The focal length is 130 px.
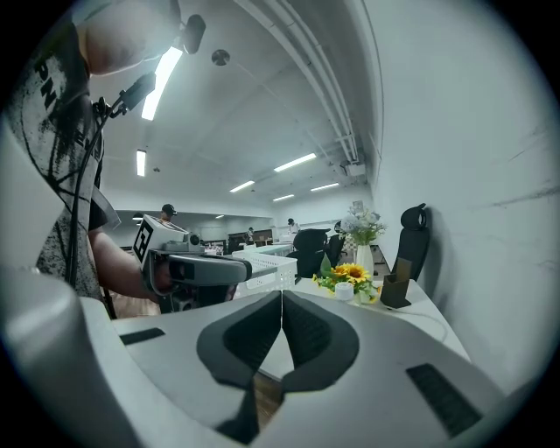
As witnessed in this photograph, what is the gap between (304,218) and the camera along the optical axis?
6257 millimetres

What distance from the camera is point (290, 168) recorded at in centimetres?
482.1

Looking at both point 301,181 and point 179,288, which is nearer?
point 179,288

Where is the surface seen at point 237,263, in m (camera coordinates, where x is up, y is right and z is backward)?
(-0.046, -0.050, -0.144)

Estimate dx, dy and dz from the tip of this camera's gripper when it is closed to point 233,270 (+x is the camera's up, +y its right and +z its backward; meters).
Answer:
(0.000, -0.048, -0.033)

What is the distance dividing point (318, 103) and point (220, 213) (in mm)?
4952

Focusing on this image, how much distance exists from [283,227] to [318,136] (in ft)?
14.399

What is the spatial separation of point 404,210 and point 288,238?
11.184 ft

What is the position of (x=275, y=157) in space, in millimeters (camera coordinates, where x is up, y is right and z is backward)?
(2260, -223, -4255)

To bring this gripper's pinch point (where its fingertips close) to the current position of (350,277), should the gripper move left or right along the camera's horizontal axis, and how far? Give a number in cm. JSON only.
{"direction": "right", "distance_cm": 21.4}

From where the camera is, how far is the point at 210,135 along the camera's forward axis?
2757mm

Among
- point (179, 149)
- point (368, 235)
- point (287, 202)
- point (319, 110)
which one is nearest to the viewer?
point (368, 235)

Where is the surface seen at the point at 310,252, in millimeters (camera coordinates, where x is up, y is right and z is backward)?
(-203, 201, -910)

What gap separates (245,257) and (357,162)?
425.5cm

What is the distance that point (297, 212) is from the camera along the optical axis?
637.1cm

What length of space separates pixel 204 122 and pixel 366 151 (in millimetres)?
4319

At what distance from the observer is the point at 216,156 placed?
3690 millimetres

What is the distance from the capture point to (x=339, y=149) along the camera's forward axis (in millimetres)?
3546

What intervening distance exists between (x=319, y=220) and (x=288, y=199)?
1906 mm

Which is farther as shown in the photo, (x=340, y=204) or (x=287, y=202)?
(x=287, y=202)

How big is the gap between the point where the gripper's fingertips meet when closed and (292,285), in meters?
0.291

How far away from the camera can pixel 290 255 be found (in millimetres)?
857

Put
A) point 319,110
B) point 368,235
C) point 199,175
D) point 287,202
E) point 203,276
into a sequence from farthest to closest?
point 287,202 > point 199,175 > point 319,110 > point 368,235 > point 203,276

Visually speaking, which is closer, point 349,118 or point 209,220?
point 349,118

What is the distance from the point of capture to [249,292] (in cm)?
27.4

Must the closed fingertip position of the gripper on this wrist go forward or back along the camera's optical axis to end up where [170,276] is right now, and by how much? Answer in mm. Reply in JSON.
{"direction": "forward", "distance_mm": 36}

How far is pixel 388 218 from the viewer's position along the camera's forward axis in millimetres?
2278
